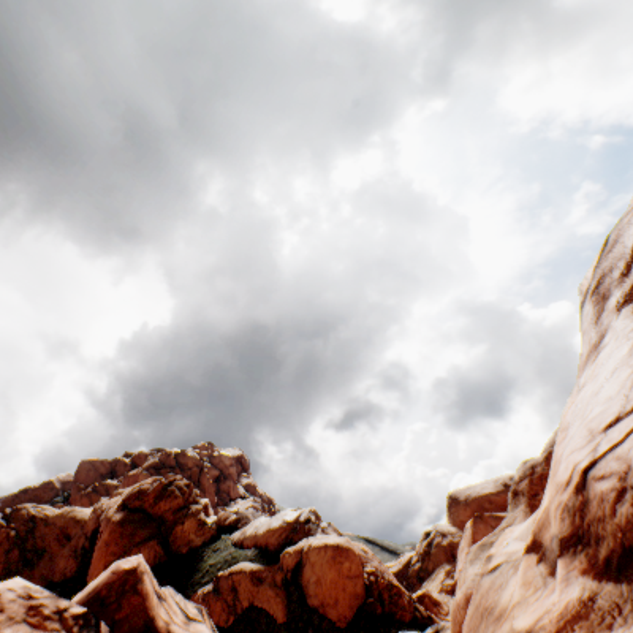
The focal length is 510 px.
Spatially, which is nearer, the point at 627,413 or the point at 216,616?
the point at 627,413

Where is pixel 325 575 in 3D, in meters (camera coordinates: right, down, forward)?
(0.13, 17.75, 38.65)

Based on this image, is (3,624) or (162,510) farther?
(162,510)

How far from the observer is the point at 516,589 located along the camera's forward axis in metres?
9.07

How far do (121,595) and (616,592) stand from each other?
1710 centimetres

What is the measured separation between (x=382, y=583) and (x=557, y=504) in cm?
3455

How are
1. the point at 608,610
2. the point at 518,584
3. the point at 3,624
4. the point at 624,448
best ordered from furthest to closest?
the point at 3,624
the point at 518,584
the point at 624,448
the point at 608,610

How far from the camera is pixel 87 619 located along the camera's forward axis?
15.9 meters

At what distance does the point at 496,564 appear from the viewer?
1096 centimetres

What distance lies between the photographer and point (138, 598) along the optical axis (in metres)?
18.9

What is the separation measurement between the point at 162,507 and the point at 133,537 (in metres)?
3.78

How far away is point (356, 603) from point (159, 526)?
25474mm

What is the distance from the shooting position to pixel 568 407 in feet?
37.5

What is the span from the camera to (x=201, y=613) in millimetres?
24709

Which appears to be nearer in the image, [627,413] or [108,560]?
[627,413]

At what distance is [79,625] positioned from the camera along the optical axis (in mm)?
15577

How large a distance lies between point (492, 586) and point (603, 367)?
462 centimetres

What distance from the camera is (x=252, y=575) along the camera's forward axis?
41.5 m

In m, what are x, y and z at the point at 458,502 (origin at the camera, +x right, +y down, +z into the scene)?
(19.92, 26.56, 82.35)

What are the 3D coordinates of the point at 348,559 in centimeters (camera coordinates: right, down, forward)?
(183, 1697, 3948)

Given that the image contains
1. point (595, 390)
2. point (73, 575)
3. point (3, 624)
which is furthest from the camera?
point (73, 575)

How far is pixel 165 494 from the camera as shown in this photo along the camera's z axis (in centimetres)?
5558

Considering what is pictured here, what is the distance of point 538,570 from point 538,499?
38.2 feet
